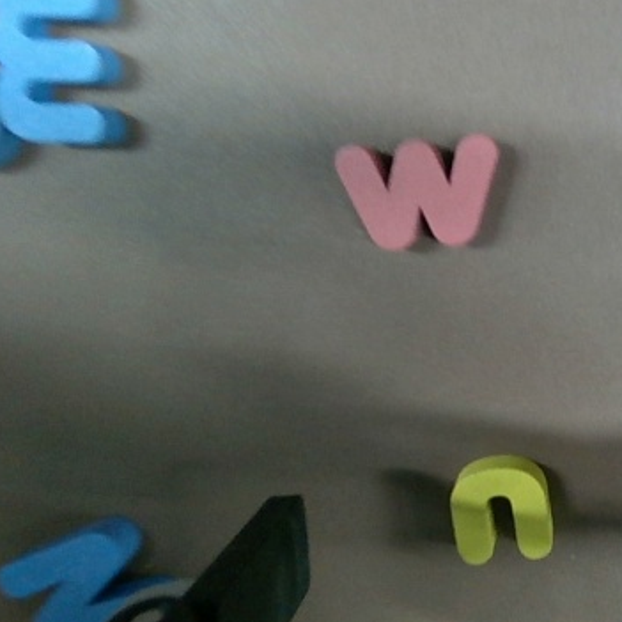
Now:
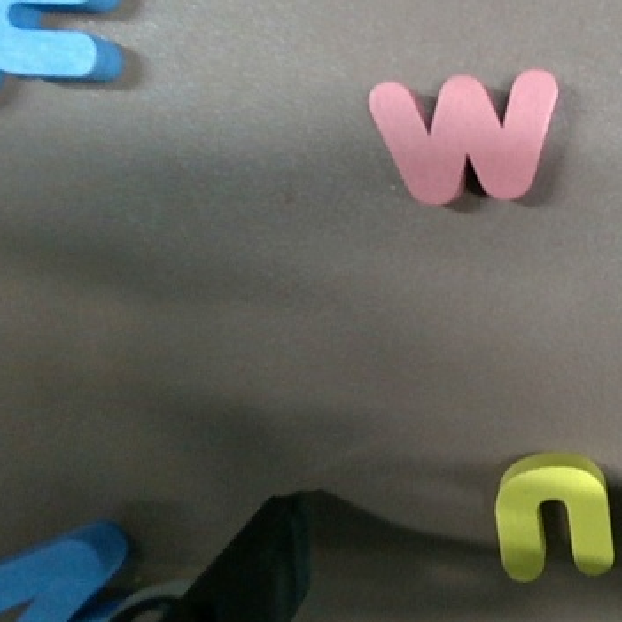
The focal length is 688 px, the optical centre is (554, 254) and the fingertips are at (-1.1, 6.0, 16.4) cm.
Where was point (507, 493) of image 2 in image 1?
[460, 490]
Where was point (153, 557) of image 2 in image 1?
[164, 545]
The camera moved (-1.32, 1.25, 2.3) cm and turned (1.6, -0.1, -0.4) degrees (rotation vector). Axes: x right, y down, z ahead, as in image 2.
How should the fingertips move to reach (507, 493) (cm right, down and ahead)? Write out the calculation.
Same point in image 1: (460, 490)
Lens distortion: small
With the camera's turn undone = (460, 490) rotated by (-1.6, 0.1, 0.4) degrees = (459, 511)
Disparity in x = 459 - 507 = -48 px
Pixels from centre = 459 - 554 = -95 px
Depth = (focal length * move right - pixels from centre * move ahead) / disparity = (688 * (-1.32) - (-95) * 2.3) / (-48) = (-908.16 - (-218.5)) / (-48) = -689.66 / (-48) = 14.4 cm
Right of the camera = (x - centre x) * depth / focal length = (507 - 554) * 14.4 / 688 = -1.0 cm
Down from the camera = (y - centre y) * depth / focal length = (493 - 254) * 14.4 / 688 = 5.0 cm
From the fingertips = (right, down, depth) - fingertips = (-1.0, 5.0, 14.4) - (-1.1, 6.0, 16.4) = (0.1, -1.0, -2.0) cm
Is that point where the fingertips would close? maybe
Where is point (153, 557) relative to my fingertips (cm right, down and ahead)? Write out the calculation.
Same point in image 1: (164, 545)
Lens distortion: small
With the camera's turn undone = (164, 545) rotated by (-1.6, 0.1, 0.4) degrees = (159, 565)
Disparity in y = 565 - 557 = 8 px, too small to triangulate
Depth by eye ~ 14.9 cm
Right of the camera ~ -8.8 cm
Down from the camera ~ 6.7 cm
From the fingertips = (right, down, depth) - fingertips = (-8.8, 6.7, 14.9) - (-1.1, 6.0, 16.4) = (-7.7, 0.7, -1.5) cm
Is that point where the fingertips would close? no
